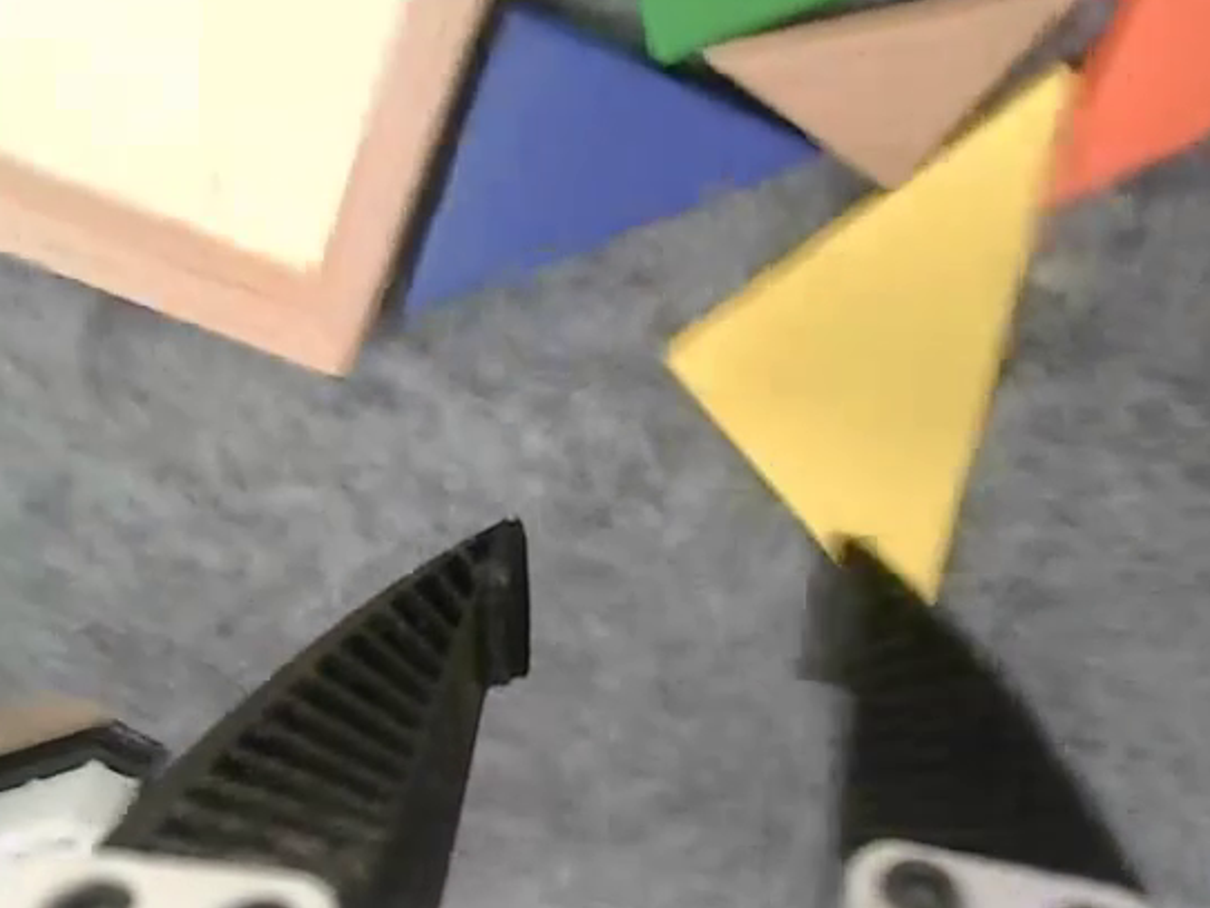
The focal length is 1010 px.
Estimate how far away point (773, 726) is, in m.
0.203
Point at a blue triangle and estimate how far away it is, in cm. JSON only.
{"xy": [570, 150], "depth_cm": 14.5}
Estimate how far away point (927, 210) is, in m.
0.149
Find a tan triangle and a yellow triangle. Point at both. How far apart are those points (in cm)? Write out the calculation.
Tan triangle: at (891, 61), depth: about 13.6 cm
Yellow triangle: at (882, 362), depth: about 16.0 cm
Difference in the image plane: about 4.0 cm
Depth difference = 16.0 - 13.6 = 2.4 cm
Total distance = sqrt(difference in the image plane^2 + depth difference^2) = sqrt(4.0^2 + 2.4^2) = 4.7 cm
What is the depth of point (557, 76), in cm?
14.0
